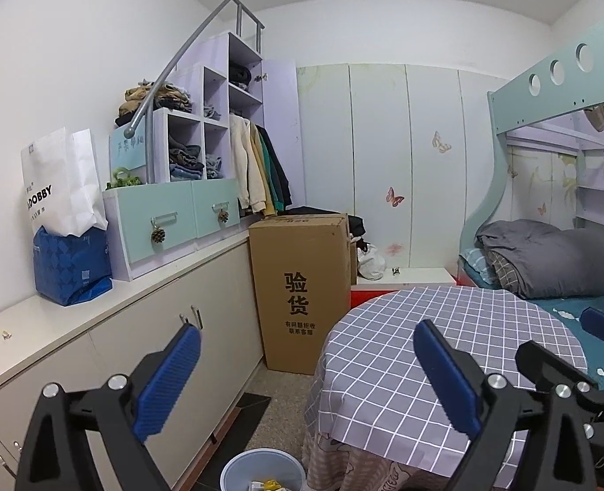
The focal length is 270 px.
(1) From this vantage point, how far off is the spot at 299,259?
[A] 7.6 feet
[B] 4.0 feet
Solution: B
(2) Give me the range from the camera to the spot at 391,120.
[A] 0.9 feet
[B] 1.7 feet
[C] 5.3 feet
[D] 3.0 feet
Solution: C
(3) Give me the range from the camera to the spot at 93,277.
[A] 2.1 feet
[B] 1.0 feet
Solution: A
(4) Estimate the camera's range to the spot at 362,264.
[A] 5.4 feet
[B] 2.6 feet
Solution: A
(5) Checking: how far is the spot at 308,313 from the spot at 299,259?
[A] 1.9 feet
[B] 0.6 feet
[C] 1.3 feet
[D] 0.9 feet
Solution: D
(6) Quick sanity check: the spot at 465,419 more than 0.1 feet out from the camera?
[A] Yes
[B] No
Solution: A
